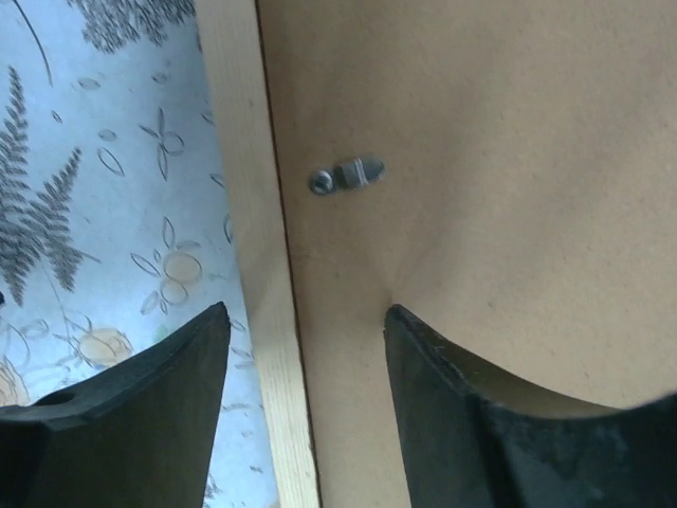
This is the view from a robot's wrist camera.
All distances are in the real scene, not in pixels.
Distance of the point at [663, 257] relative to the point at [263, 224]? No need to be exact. 13 cm
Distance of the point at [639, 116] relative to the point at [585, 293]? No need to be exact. 6 cm
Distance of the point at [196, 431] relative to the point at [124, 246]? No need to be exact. 7 cm
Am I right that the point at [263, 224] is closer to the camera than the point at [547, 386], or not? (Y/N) Y
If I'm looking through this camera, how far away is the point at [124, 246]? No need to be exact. 15 cm
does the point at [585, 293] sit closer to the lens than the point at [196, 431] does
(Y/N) N
